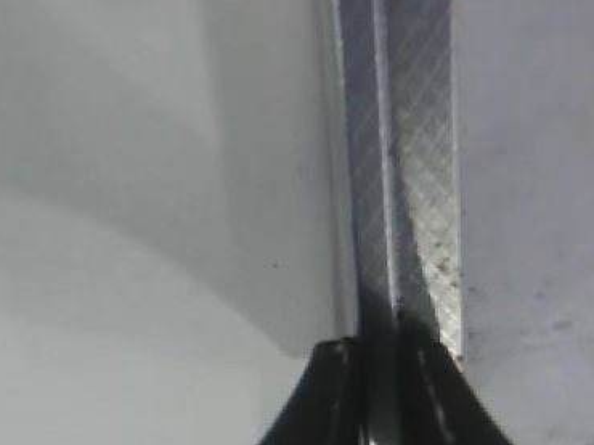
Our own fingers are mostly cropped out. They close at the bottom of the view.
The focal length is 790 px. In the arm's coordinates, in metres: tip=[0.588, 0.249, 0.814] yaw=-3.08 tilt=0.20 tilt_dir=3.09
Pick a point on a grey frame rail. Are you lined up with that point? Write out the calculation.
Grey frame rail: pixel (406, 73)
Going straight down, the gripper lands at: (375, 397)
Offset right in the picture ≈ 0.003 m
Offset up in the picture ≈ 0.053 m
Picture right, in the arm's axes = (cos(yaw), sin(yaw)) = (cos(-3.08), sin(-3.08)) = (-0.998, -0.062)
Picture up, in the arm's axes = (-sin(yaw), cos(yaw)) = (0.062, -0.998)
Move = offset right * picture right + offset up * picture up = 0.003 * (-0.998, -0.062) + 0.053 * (0.062, -0.998) = (0.000, -0.053) m
Target = tip + move = (0.588, 0.249) + (0.000, -0.053) = (0.588, 0.196) m
Distance to move = sqrt(0.000^2 + (-0.053)^2) = 0.053 m
Lined up (within 0.02 m)? 0.053 >= 0.02, so no
